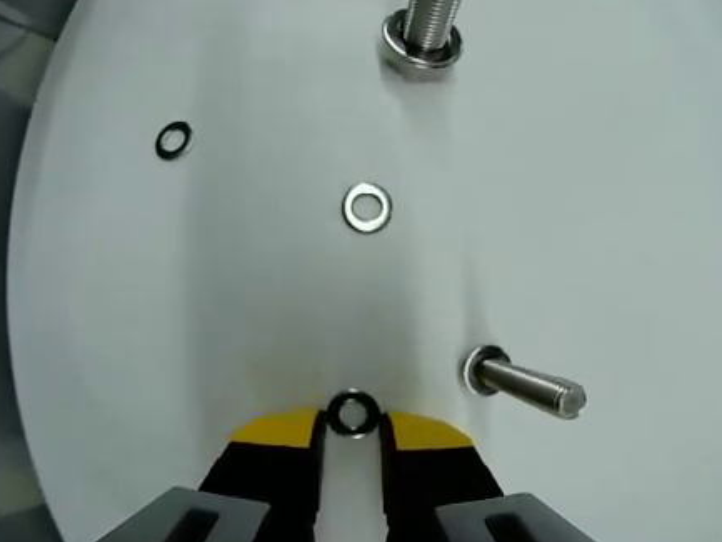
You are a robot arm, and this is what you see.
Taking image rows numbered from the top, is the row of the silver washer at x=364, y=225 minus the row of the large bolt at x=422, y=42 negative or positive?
positive
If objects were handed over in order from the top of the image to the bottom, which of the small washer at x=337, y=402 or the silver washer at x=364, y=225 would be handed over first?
the silver washer
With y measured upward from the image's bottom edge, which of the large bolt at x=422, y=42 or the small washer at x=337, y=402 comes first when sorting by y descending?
the large bolt
